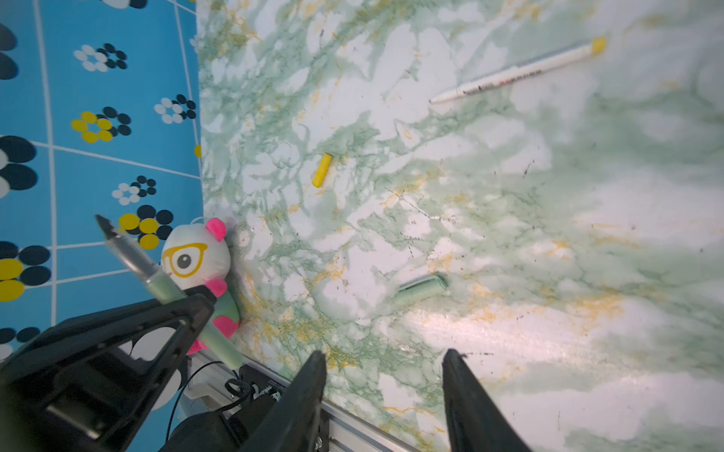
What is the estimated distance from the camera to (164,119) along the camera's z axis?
18.93 inches

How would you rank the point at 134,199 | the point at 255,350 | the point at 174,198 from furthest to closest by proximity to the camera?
the point at 174,198
the point at 134,199
the point at 255,350

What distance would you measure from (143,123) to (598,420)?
72.0cm

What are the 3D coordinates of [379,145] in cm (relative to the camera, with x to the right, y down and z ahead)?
(0.4, -7.9, 28.1)

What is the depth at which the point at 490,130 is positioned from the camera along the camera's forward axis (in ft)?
0.73

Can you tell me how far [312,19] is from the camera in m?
0.33

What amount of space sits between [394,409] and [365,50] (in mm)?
381

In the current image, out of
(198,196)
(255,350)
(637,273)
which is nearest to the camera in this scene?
(637,273)

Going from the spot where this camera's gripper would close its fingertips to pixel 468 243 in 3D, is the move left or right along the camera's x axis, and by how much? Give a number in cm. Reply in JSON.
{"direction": "right", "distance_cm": 8.6}

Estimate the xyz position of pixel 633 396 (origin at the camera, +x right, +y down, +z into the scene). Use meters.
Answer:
(0.186, 0.119, 0.182)

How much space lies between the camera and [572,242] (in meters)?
0.20

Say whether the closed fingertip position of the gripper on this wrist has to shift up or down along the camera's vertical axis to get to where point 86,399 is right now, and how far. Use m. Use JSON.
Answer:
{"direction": "down", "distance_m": 0.034}

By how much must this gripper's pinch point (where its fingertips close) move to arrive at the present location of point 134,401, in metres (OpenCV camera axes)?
(-0.136, 0.044, 0.046)

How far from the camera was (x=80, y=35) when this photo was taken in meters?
0.39

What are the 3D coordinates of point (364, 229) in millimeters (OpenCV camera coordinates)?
(-14, 9, 296)

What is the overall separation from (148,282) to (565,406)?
1.015 feet

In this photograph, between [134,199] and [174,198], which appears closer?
[134,199]

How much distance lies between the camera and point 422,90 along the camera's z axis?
254 millimetres

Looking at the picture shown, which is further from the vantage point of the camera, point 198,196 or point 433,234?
point 198,196

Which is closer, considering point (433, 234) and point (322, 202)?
point (433, 234)

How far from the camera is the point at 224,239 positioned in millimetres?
430

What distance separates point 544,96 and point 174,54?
24.93 inches

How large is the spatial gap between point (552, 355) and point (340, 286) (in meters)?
0.22

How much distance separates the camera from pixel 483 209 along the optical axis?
0.23 meters

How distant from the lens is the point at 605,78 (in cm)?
18.3

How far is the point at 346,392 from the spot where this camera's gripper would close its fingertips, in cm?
27.7

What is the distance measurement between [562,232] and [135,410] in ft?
0.98
